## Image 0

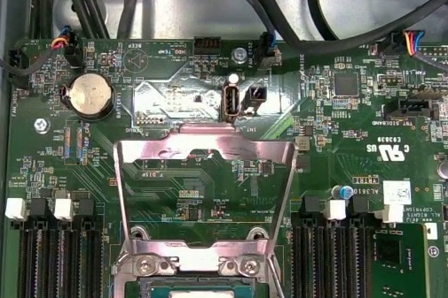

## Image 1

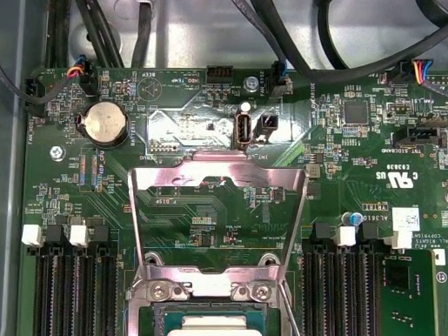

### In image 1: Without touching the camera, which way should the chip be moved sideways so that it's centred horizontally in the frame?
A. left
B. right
A

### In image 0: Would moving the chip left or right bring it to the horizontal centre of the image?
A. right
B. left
B

